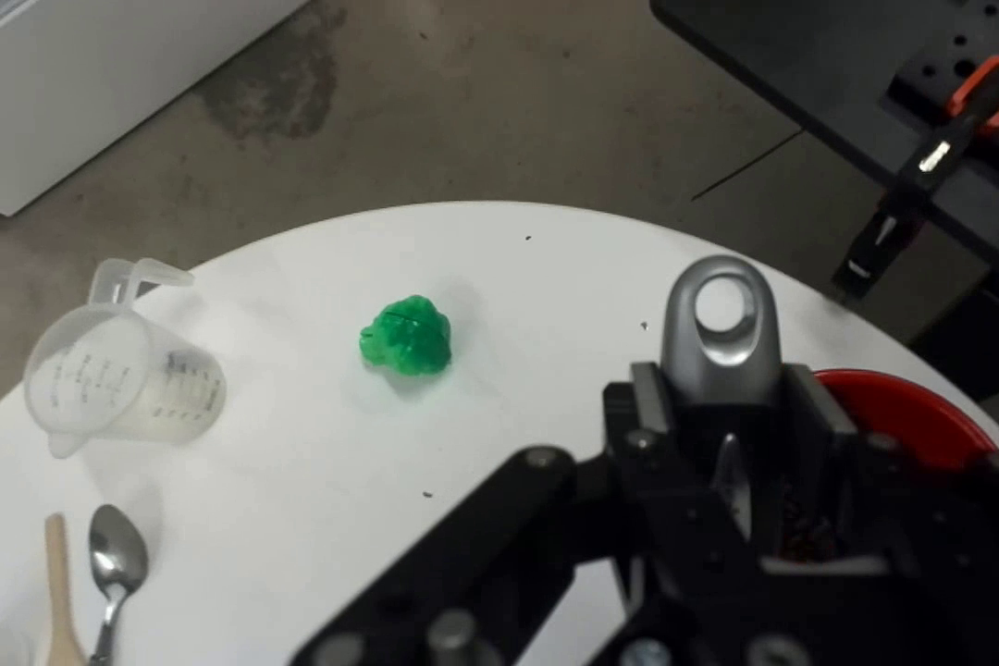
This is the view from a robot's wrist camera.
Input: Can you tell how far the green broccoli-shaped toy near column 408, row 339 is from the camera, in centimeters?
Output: The camera is 41.7 cm from the green broccoli-shaped toy near column 408, row 339.
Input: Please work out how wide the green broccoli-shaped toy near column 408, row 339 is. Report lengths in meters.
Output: I'd estimate 0.058 m.
